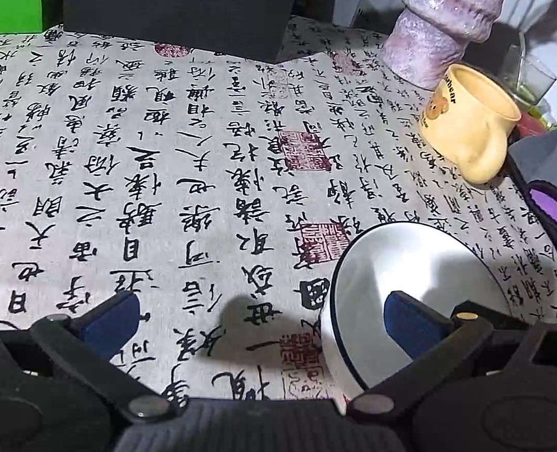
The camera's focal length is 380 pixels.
> Would you say the surface at [32, 118] is behind the surface at [177, 258], depth-wise, from the camera's view?
Yes
> Less than 9 centimetres from the camera: is that where the surface at [261, 344] is?
No
> From the camera's point of view, is the surface at [555, 210] or the surface at [193, 372] farther away?
The surface at [555, 210] is the farther one.
> how far away is the surface at [238, 226] from the camera in this shot
I need it in centimetres. No need to be exact.
26 centimetres.
> The surface at [261, 344] to the surface at [177, 258], how far? I need it in centimetres. No need to be exact.
Looks like 7 centimetres.
